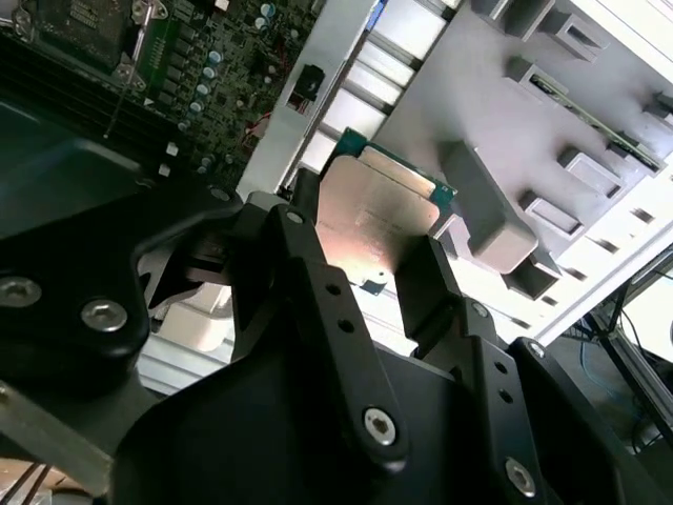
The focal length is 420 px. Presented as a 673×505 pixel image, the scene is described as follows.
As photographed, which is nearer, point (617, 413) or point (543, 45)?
point (543, 45)

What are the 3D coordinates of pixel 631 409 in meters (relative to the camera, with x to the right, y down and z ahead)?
(1.293, 0.694, 1.796)

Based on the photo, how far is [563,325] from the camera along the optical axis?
46.0cm

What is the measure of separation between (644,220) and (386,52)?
0.289 m

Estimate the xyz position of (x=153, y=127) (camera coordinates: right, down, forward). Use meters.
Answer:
(-0.144, -0.097, 0.330)

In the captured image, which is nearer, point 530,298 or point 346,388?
point 346,388

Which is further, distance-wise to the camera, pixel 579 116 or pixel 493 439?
pixel 579 116

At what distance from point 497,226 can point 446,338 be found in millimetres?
138

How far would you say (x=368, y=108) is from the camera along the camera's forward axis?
338mm

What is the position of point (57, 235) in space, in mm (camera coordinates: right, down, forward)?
(-48, -3, 72)

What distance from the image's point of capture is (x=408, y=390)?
0.080 m

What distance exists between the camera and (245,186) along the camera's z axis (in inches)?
7.55

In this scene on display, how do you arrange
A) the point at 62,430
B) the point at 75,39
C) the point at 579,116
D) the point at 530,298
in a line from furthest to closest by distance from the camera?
1. the point at 530,298
2. the point at 579,116
3. the point at 75,39
4. the point at 62,430

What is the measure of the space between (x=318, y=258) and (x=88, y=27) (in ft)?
0.991

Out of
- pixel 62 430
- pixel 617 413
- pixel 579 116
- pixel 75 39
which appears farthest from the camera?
pixel 617 413

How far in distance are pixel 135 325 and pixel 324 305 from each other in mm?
33

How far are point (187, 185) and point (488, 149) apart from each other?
0.992 feet

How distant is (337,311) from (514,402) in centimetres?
4.0

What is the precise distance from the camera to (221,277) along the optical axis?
0.348ft

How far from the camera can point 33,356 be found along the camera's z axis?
5.6 cm

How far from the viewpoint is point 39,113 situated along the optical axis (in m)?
0.327

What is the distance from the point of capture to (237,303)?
0.108 meters

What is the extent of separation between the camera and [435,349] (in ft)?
0.377
